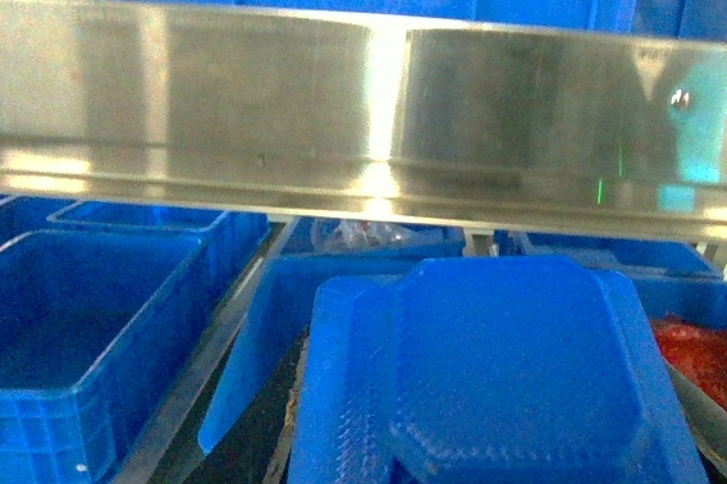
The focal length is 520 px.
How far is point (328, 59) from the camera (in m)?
0.231
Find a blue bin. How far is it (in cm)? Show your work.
Location: (453, 375)
Endpoints: (305, 380), (668, 380)
Apparent span = 668 − 305 = 363 px
Actual span ≈ 4.7 cm
Distance = focal length × actual span / apparent span = 520 × 4.7 / 363 = 6.7 cm
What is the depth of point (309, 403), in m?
0.065
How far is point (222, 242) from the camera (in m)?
1.034
